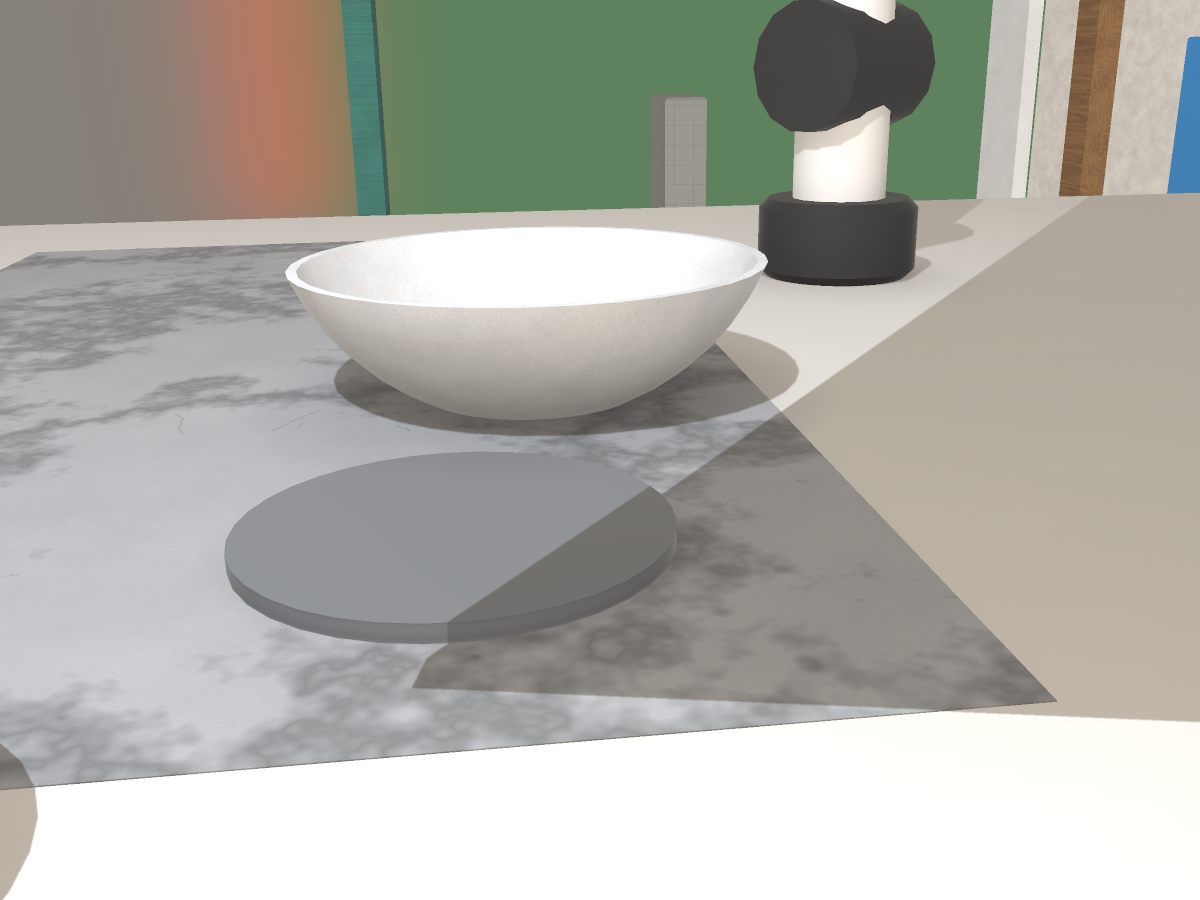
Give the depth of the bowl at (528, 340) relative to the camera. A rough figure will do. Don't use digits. Twenty-nine centimetres
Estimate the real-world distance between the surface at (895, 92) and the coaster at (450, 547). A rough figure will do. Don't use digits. Thirty-six centimetres
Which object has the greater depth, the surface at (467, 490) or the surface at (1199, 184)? The surface at (1199, 184)
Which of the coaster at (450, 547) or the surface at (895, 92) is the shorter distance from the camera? The coaster at (450, 547)
